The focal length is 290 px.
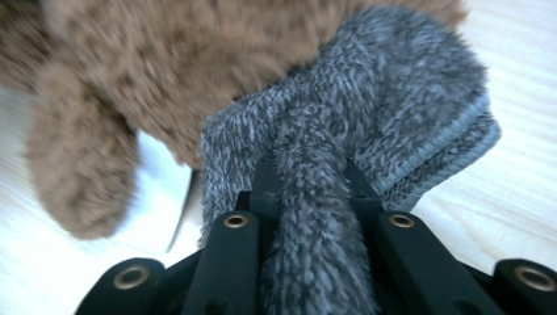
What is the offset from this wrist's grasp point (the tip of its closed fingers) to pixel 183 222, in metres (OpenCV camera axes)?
(-0.070, 0.036, 0.072)

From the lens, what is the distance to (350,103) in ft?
0.325

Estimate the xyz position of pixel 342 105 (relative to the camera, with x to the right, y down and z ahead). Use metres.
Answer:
(0.022, -0.018, 0.099)

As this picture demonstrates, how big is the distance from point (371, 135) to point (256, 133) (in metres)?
0.042

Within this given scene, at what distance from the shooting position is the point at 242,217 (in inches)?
2.93

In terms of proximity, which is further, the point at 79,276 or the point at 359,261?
the point at 79,276

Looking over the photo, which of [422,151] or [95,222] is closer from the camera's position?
[422,151]

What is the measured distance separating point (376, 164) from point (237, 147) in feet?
0.165

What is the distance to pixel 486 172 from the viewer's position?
17.9 centimetres

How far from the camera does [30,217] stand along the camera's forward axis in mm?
193

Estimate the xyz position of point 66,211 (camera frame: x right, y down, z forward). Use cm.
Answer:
(-10.0, 2.6, 13.4)

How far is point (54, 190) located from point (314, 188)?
12.9cm

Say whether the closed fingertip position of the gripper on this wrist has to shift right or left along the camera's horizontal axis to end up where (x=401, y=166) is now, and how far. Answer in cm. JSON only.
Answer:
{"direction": "right", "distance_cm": 3.2}

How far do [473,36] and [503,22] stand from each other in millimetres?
26

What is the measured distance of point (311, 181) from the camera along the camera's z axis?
0.077m

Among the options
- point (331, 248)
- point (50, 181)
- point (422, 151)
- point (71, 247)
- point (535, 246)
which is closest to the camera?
point (331, 248)

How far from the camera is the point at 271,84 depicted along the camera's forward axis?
0.116m

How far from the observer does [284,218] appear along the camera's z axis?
74 millimetres

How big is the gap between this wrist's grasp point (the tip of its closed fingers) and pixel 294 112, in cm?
2.5

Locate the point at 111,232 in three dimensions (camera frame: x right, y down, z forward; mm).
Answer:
(-88, 40, 150)

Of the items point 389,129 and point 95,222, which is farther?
point 95,222

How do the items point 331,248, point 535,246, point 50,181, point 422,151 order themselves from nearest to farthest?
point 331,248 → point 422,151 → point 50,181 → point 535,246

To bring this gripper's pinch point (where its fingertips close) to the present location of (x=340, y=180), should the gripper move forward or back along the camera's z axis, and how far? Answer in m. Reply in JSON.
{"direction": "back", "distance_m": 0.032}

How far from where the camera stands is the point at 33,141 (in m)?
0.139

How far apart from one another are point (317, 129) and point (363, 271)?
4.6cm

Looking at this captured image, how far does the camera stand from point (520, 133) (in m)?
0.186

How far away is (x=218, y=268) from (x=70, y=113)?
0.126 meters
